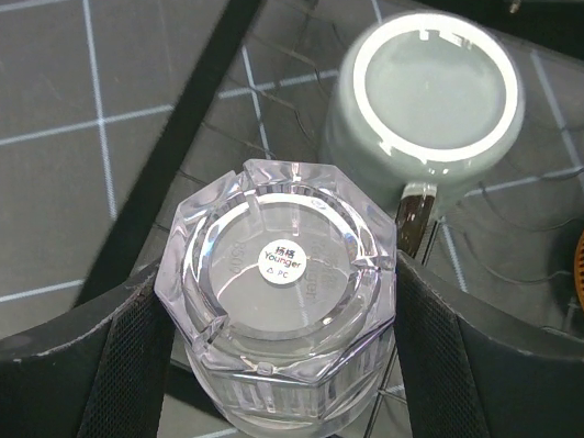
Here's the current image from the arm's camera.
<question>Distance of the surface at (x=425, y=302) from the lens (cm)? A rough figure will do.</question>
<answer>It's roughly 11 cm from the lens.</answer>
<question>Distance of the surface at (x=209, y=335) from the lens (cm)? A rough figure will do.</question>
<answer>It's roughly 10 cm from the lens.</answer>
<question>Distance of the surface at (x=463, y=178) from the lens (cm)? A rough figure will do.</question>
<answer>It's roughly 18 cm from the lens.</answer>
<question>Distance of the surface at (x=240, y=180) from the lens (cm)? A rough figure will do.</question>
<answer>It's roughly 12 cm from the lens.</answer>
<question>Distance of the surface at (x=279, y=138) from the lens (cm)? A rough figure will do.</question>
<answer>It's roughly 30 cm from the lens.</answer>
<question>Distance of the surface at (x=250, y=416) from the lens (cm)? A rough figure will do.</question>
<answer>It's roughly 12 cm from the lens.</answer>
